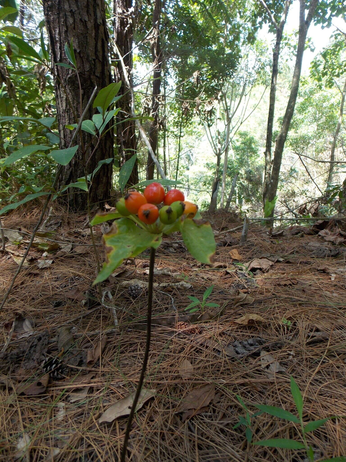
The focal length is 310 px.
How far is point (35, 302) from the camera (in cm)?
45.0
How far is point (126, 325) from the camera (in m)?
0.41
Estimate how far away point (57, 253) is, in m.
0.59
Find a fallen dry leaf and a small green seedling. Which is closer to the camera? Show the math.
Fallen dry leaf: at (126, 405), depth ≈ 30.2 cm
Small green seedling: at (201, 301), depth ≈ 43.7 cm
Comparison: 30.2 < 43.7
Closer: fallen dry leaf
